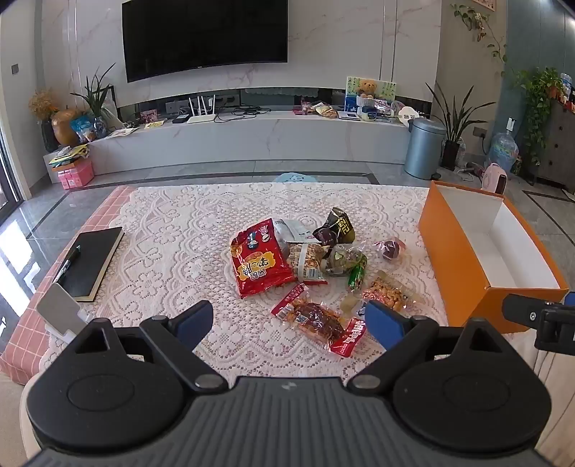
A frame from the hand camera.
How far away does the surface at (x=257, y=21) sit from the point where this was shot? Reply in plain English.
Looks like 1.31 meters.
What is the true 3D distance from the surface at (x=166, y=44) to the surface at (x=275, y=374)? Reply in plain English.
About 2.04 meters apart.
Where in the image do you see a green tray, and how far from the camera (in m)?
I can't answer that: there isn't a green tray in the photo.
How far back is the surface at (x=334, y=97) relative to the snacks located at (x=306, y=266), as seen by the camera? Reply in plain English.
Around 1.40 meters deeper.
